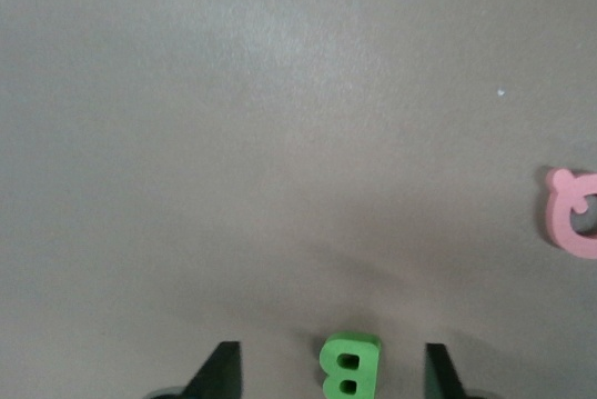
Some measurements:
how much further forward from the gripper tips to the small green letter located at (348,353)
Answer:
24 mm
